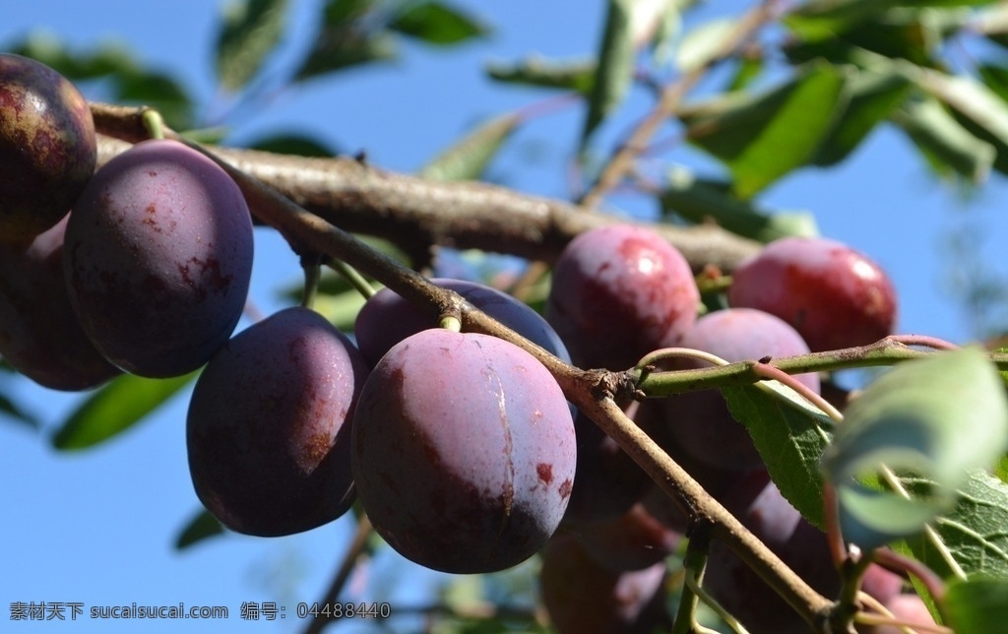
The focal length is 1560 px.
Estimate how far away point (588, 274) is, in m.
0.369
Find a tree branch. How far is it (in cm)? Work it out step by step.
Location: (563, 373)
Opposite edges: (165, 131), (831, 604)
Apparent size = sqrt((831 - 165)^2 + (604 - 131)^2) = 817 px
Physical size ≈ 15.0 cm
Distance = focal length * physical size / apparent size = 1560 * 15.0 / 817 = 28.6 cm
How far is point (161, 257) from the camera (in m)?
0.302
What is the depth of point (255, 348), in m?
0.308
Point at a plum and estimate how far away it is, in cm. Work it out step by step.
Location: (462, 452)
Opposite edges: (431, 329), (492, 571)
Apparent size = sqrt((492 - 431)^2 + (571 - 329)^2) = 250 px
Physical size ≈ 4.5 cm
Distance = focal length * physical size / apparent size = 1560 * 4.5 / 250 = 28.1 cm
